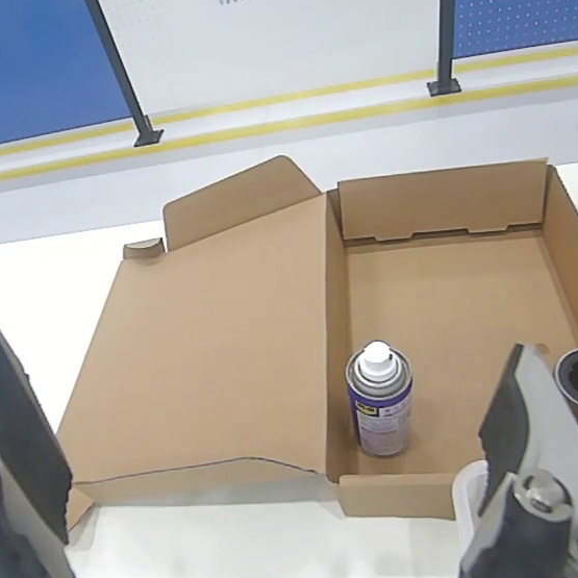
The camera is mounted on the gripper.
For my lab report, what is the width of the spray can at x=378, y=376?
39 mm, roughly.
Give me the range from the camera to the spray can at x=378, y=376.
Its depth is about 322 mm.
